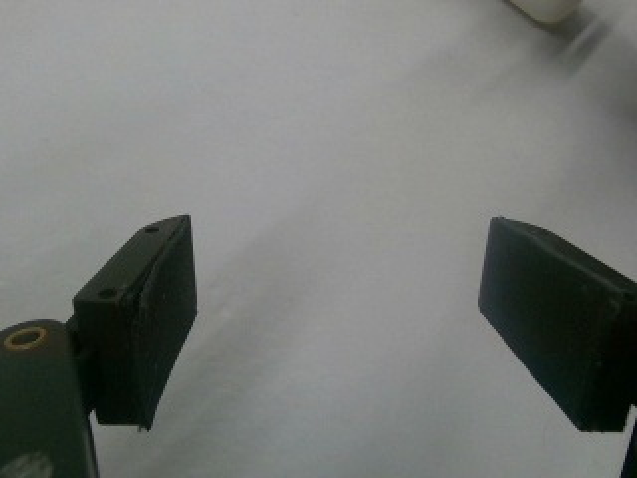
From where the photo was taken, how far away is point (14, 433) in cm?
4.7

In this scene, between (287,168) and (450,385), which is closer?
(450,385)

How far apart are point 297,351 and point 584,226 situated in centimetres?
17.4

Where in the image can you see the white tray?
[544,6]

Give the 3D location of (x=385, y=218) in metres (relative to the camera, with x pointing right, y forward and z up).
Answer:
(0.029, 0.192, 0.009)

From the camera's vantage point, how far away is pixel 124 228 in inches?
5.94

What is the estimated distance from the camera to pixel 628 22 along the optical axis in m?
0.371

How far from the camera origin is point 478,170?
0.227 m

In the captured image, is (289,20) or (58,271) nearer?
(58,271)

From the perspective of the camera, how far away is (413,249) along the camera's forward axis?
7.43 inches

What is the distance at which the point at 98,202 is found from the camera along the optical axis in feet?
0.499

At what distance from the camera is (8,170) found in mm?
147

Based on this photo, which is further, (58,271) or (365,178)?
(365,178)

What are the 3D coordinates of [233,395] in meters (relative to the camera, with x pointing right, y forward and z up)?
(-0.027, 0.137, -0.050)

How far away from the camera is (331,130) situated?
206 millimetres

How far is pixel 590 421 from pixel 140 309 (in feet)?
0.261

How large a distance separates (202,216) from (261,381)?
0.214 feet

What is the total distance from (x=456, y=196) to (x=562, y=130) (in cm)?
10.8
